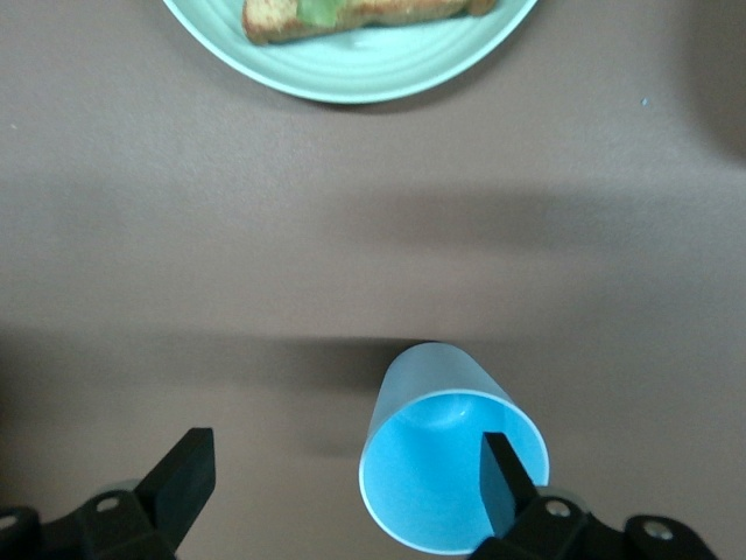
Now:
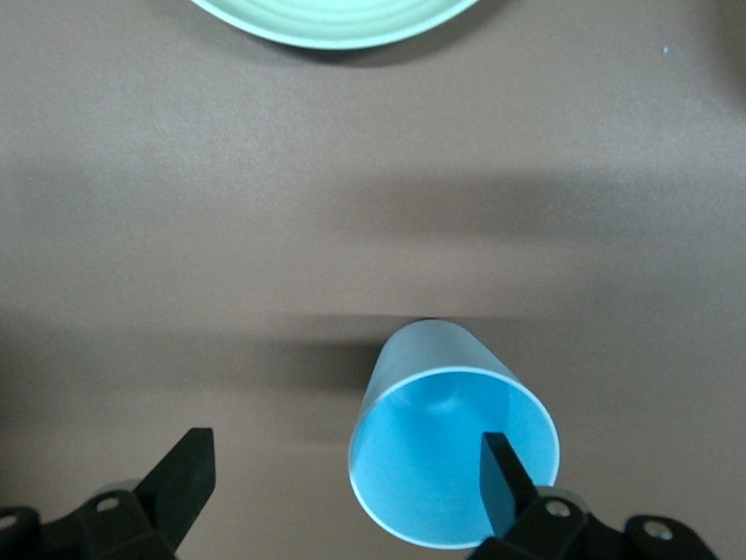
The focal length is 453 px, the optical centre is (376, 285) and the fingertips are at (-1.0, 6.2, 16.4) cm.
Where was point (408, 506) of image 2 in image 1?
[413, 517]
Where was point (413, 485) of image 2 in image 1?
[418, 497]
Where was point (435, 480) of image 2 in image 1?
[438, 492]
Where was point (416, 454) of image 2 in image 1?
[421, 468]
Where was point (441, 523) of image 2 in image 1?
[444, 531]
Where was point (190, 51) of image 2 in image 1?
[217, 99]
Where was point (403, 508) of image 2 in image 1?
[409, 517]
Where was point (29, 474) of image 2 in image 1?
[35, 473]
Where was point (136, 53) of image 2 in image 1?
[167, 99]
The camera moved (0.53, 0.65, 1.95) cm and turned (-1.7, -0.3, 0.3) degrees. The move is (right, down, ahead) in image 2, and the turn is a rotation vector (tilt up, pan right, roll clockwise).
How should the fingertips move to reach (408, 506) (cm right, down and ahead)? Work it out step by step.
In image 1: (413, 517)
Lens distortion: small
Without the rotation = (413, 517) rotated by (1.7, 0.3, -0.3) degrees = (416, 500)
Shift in x = 416 - 408 = 8 px, too small to triangulate
Depth ≈ 18.7 cm
Right of the camera = (x - centre x) · depth / focal length = (408 - 376) · 18.7 / 453 = 1.3 cm
Down from the camera = (y - centre y) · depth / focal length = (506 - 285) · 18.7 / 453 = 9.1 cm
Offset = (right, down, depth) - fingertips = (1.3, 9.1, 18.7) - (-1.0, 6.2, 16.4) = (2.3, 2.9, 2.3) cm
Between the fingers? no
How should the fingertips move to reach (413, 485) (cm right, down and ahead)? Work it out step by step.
In image 1: (418, 497)
Lens distortion: small
Without the rotation = (418, 497) rotated by (1.7, 0.3, -0.3) degrees = (421, 481)
Shift in x = 421 - 413 = 8 px, too small to triangulate
Depth ≈ 19.9 cm
Right of the camera = (x - centre x) · depth / focal length = (413 - 376) · 19.9 / 453 = 1.6 cm
Down from the camera = (y - centre y) · depth / focal length = (485 - 285) · 19.9 / 453 = 8.8 cm
Offset = (right, down, depth) - fingertips = (1.6, 8.8, 19.9) - (-1.0, 6.2, 16.4) = (2.6, 2.6, 3.5) cm
Between the fingers? no
